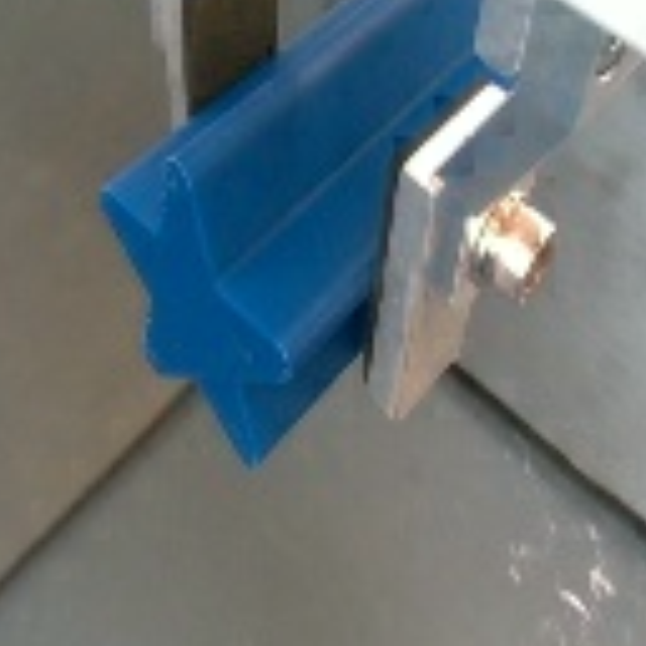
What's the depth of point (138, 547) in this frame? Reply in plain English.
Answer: Depth: 32.2cm.
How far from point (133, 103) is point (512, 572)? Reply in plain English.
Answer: Roughly 22.1cm.
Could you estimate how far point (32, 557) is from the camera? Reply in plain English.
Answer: It's roughly 31.4cm from the lens.
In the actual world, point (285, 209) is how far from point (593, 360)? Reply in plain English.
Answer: That's roughly 25.6cm.
